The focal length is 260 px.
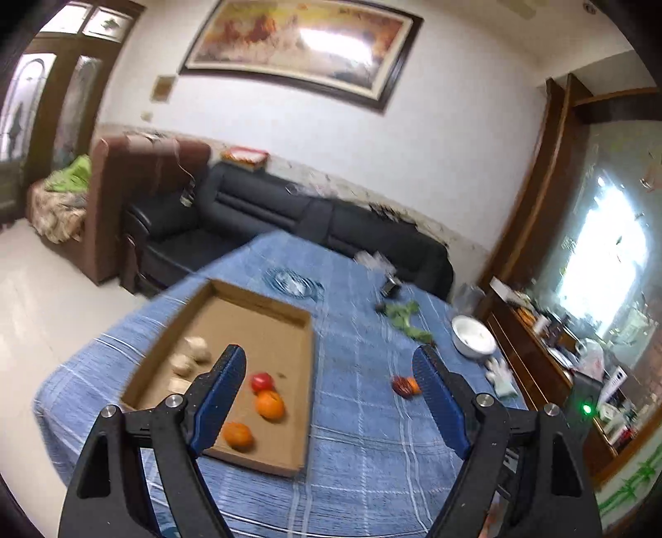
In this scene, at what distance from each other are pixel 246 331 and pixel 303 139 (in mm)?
1602

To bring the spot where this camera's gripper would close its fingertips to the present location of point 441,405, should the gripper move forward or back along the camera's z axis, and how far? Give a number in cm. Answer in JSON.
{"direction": "back", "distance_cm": 5.1}

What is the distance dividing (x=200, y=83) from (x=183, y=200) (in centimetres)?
114.8

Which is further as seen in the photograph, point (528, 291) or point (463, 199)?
point (463, 199)

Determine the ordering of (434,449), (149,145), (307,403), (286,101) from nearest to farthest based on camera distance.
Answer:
1. (307,403)
2. (434,449)
3. (149,145)
4. (286,101)

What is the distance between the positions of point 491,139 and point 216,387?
6.776 ft

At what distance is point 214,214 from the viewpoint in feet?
4.893

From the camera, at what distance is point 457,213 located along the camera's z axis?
161.9cm

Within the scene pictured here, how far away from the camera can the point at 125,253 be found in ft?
3.832

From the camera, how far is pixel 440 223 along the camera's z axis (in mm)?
1665

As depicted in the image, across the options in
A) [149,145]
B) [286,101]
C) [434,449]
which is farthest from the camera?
[286,101]

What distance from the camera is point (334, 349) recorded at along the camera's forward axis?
1.498 ft

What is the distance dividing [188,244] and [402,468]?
1.441 metres

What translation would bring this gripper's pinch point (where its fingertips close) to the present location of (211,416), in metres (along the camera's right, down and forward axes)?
(-0.040, 0.012, -0.060)

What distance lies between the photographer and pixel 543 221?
1.052m

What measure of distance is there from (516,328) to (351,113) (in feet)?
5.358

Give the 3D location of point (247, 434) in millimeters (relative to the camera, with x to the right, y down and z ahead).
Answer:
(-87, 165, 223)

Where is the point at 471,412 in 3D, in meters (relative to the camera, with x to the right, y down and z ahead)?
(0.047, 0.044, 0.066)

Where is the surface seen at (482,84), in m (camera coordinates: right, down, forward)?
(1.136, -1.441, 1.213)

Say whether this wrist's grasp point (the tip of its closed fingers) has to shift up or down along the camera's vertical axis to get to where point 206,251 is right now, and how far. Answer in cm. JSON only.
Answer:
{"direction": "up", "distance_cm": 18.7}

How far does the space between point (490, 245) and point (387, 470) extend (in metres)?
1.872

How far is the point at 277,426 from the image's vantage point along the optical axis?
26.9cm

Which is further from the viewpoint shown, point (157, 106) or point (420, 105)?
point (157, 106)

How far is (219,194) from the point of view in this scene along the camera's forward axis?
1.523 m

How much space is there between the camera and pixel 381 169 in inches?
63.08

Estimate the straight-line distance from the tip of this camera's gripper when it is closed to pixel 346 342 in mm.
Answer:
367
